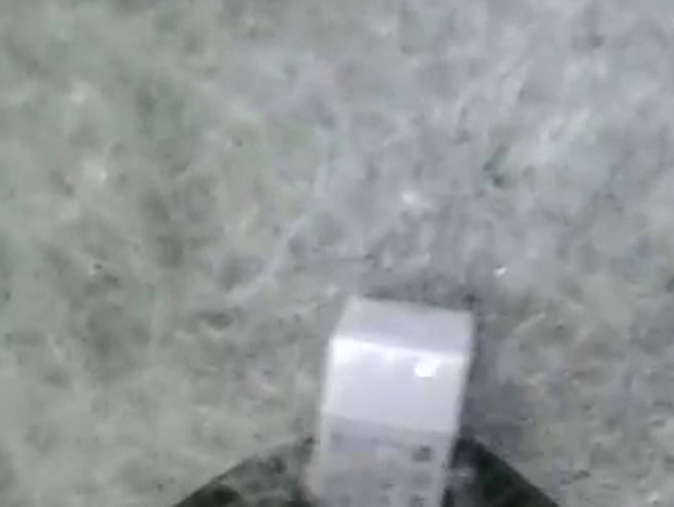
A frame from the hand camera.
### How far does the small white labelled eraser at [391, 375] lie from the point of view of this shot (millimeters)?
104 mm

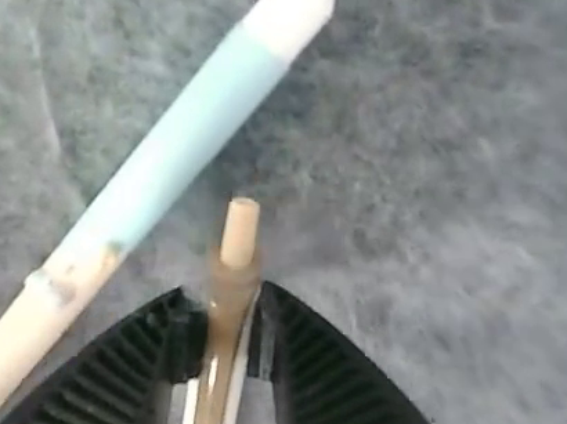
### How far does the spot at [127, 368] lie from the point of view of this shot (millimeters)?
104 mm

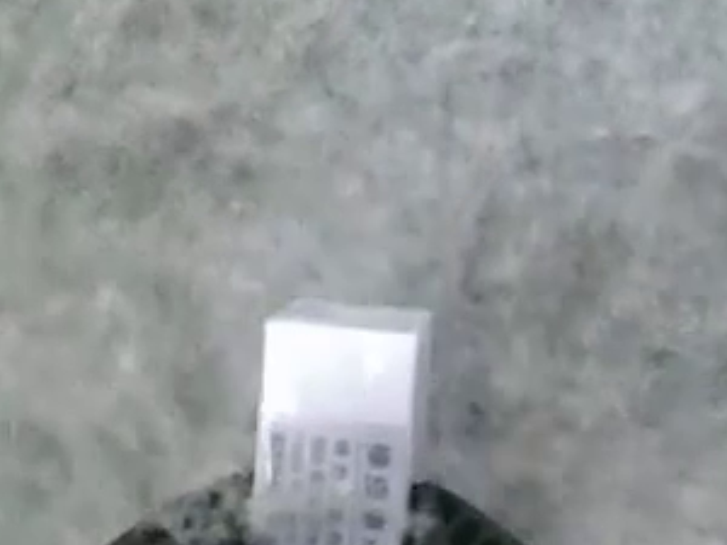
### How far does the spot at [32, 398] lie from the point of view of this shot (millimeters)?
153 mm

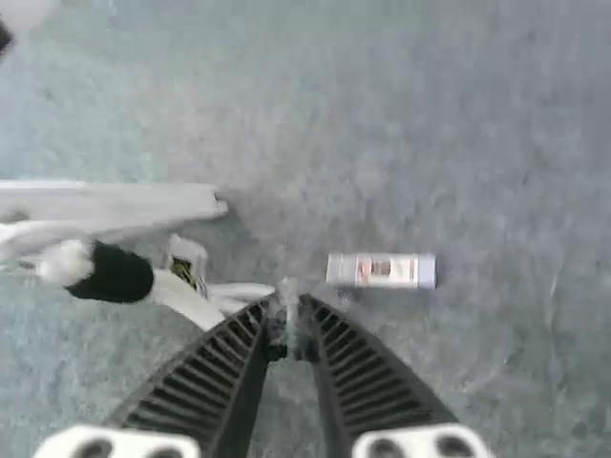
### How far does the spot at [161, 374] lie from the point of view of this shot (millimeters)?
93 mm

